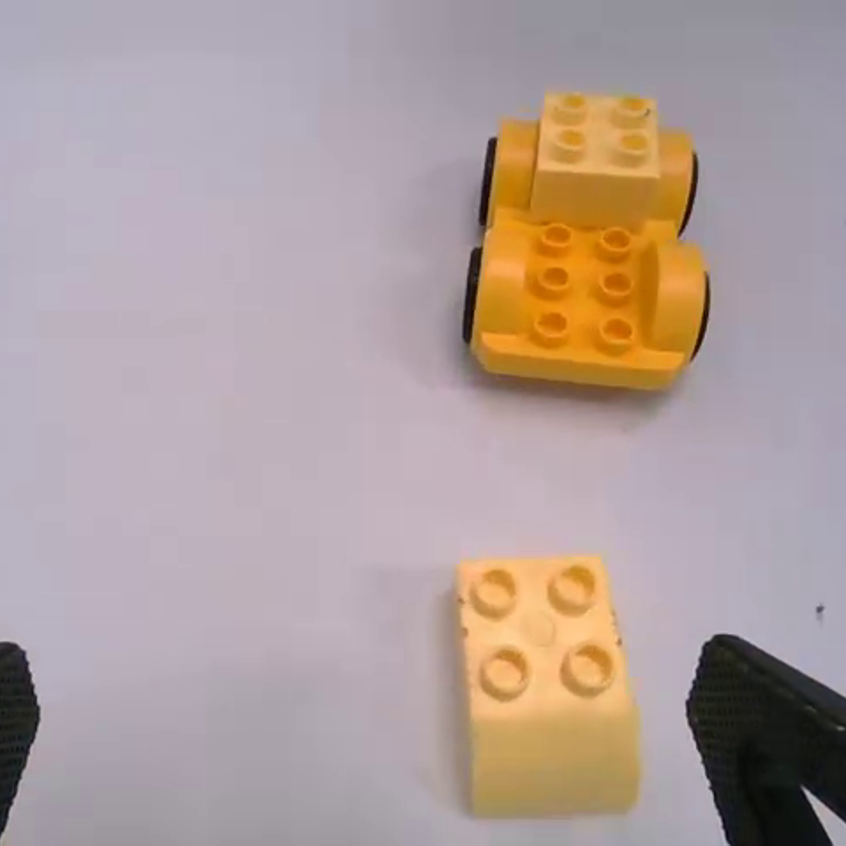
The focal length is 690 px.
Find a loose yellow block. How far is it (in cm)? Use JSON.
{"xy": [554, 767], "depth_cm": 13.3}
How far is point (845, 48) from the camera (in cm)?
26.6
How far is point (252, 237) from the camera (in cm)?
23.3
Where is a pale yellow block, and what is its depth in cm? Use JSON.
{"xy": [594, 192], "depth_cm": 18.6}
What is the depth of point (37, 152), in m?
0.27
